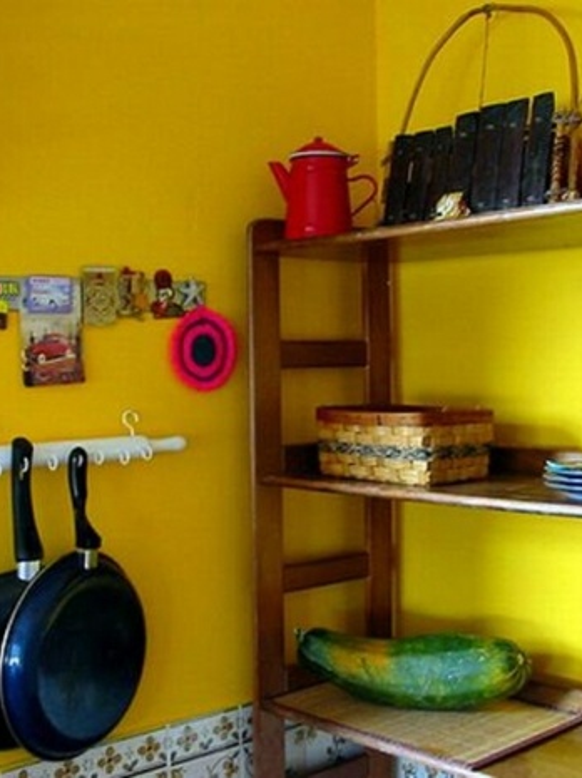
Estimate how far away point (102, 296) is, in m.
1.879
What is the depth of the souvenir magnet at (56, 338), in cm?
182.8
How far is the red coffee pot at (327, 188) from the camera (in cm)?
195.4
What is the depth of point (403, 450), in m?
1.890
